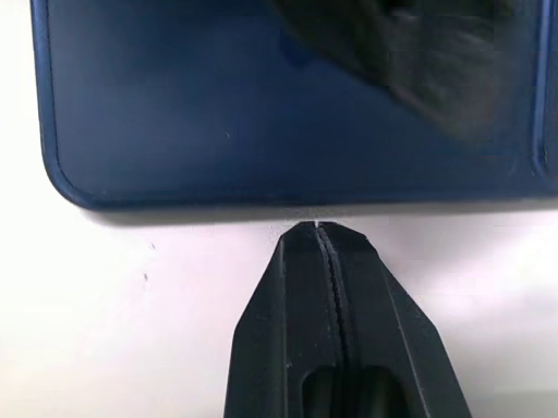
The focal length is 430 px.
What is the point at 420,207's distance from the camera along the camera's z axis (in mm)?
120

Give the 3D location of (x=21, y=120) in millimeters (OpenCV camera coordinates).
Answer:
(-62, -21, 102)

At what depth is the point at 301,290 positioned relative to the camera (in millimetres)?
68

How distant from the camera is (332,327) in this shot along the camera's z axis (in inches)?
2.48

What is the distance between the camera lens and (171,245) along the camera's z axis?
11.0 centimetres

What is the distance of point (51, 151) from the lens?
100mm

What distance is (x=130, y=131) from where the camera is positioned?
10.2 cm

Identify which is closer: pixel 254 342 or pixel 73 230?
pixel 254 342

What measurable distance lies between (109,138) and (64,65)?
1.9 centimetres

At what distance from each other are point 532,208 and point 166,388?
11.8 centimetres

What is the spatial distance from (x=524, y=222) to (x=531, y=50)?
0.05 m

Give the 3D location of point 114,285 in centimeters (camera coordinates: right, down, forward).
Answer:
(-4.1, 1.9, 10.8)

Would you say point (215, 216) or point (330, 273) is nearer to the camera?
point (330, 273)

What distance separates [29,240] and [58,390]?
3.8cm

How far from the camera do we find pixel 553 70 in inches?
4.67

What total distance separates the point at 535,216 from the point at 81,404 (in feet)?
0.46

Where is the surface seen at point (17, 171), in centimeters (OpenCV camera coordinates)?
(-6.3, -0.9, 10.2)

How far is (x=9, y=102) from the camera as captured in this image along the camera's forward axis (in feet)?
0.33

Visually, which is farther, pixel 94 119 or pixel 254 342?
pixel 94 119

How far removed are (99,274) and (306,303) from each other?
0.210ft

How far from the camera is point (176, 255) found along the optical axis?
0.361 ft
